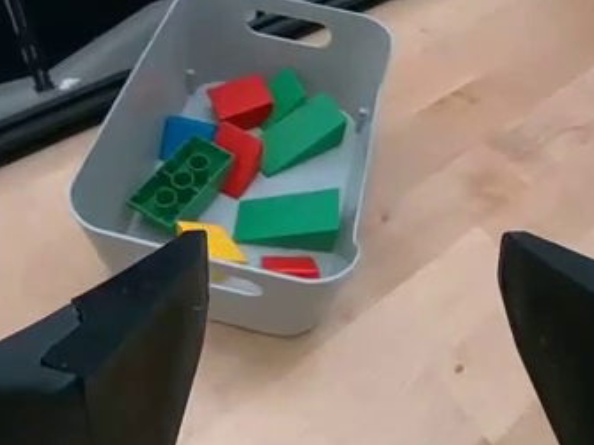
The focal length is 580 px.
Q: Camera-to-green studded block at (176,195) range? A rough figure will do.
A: 341 millimeters
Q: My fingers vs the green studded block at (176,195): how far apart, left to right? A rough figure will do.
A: Left: 85 millimeters
